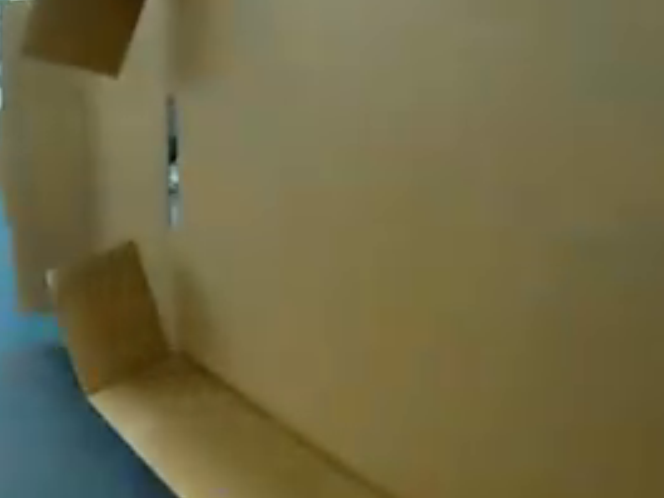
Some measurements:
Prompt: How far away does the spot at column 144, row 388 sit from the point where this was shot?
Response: I'd say 17 centimetres.

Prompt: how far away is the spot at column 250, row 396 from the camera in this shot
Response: About 16 centimetres from the camera.

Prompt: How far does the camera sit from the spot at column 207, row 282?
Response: I'd say 16 centimetres.

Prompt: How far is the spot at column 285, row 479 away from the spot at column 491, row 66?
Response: approx 11 centimetres

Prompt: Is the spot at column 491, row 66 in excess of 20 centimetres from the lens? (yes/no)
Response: no

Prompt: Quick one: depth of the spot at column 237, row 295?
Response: 16 centimetres.

